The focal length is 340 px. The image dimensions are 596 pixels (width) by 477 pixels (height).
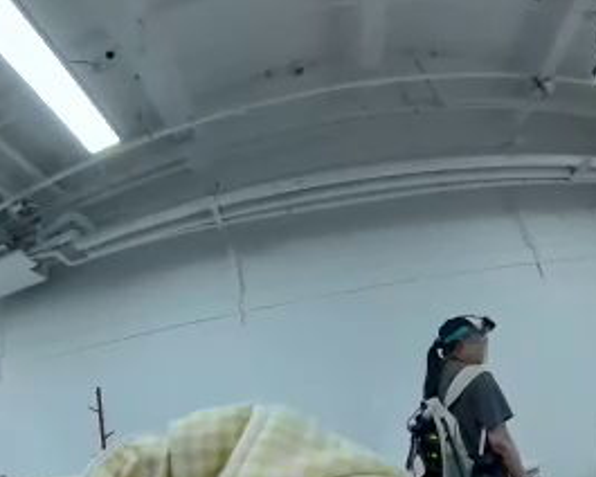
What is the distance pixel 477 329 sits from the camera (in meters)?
1.399

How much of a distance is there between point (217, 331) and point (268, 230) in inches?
35.06

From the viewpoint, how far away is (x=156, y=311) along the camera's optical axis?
96.05 inches

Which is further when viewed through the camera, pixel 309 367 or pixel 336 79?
pixel 336 79

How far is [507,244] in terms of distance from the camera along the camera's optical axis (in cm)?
257.8

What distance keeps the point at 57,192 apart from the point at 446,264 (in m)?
3.005

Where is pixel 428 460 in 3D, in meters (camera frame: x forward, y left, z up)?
(1.111, -0.548, -0.818)

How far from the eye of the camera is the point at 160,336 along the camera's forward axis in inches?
92.07

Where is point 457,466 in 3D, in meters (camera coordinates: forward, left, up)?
(1.014, -0.626, -0.780)

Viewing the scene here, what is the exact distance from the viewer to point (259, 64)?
2.513 meters

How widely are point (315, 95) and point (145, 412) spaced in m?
2.692

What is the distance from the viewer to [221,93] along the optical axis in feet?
8.564

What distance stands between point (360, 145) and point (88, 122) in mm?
2020

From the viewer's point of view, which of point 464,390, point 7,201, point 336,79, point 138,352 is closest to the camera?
point 464,390

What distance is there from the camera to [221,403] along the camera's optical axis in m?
2.073

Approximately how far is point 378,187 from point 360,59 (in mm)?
1024

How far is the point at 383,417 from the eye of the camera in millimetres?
1996

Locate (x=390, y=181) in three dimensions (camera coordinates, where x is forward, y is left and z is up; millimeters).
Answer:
(2351, -602, 390)

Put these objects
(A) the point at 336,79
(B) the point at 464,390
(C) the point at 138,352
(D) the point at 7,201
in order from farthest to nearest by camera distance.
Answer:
1. (A) the point at 336,79
2. (C) the point at 138,352
3. (D) the point at 7,201
4. (B) the point at 464,390

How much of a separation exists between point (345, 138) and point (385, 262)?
1.092m

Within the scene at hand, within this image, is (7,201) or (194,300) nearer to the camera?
(7,201)

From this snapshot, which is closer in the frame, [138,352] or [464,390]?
[464,390]

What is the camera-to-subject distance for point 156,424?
2006 millimetres
